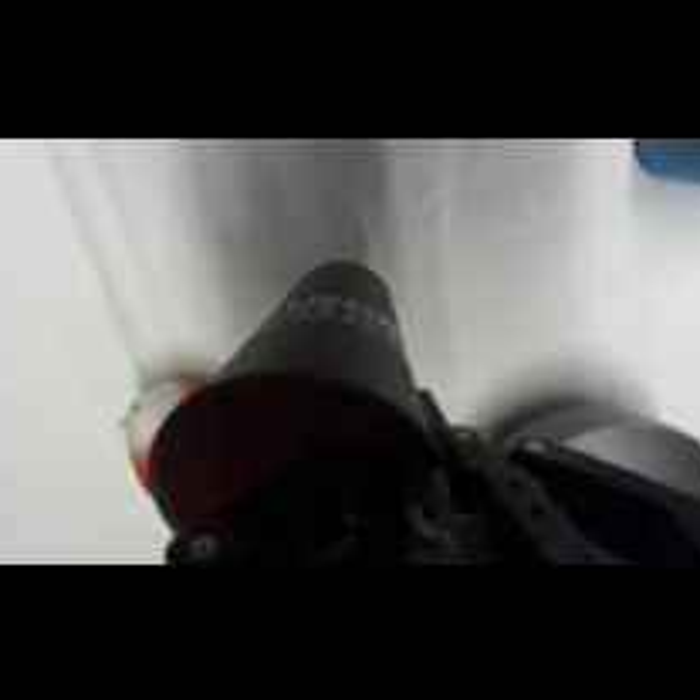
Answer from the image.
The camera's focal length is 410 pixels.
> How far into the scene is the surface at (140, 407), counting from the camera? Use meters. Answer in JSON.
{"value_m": 0.249}
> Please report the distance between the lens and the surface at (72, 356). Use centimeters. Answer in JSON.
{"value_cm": 28.0}
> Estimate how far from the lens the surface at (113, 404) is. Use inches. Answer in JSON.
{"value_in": 11.6}
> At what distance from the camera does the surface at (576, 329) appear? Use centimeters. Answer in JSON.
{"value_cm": 30.6}
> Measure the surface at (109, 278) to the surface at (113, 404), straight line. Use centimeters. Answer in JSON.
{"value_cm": 9.2}
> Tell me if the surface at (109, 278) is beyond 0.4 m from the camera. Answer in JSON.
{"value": false}
